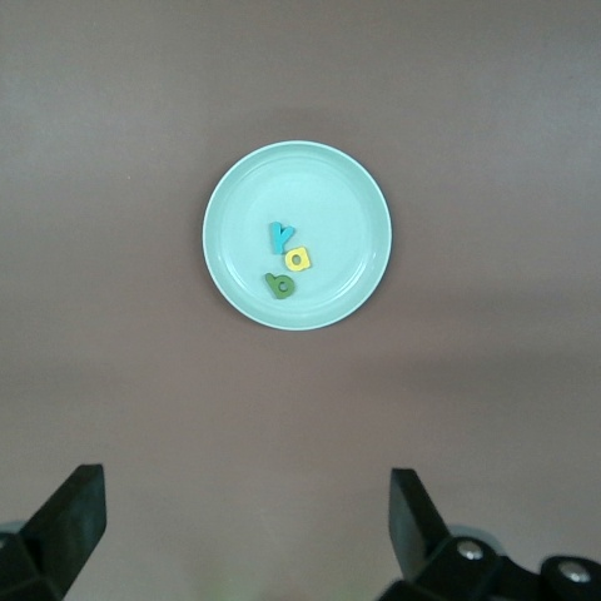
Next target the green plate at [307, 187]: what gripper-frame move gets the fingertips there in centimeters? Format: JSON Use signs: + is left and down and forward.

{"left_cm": -3.9, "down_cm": -14.0, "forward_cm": 36.9}

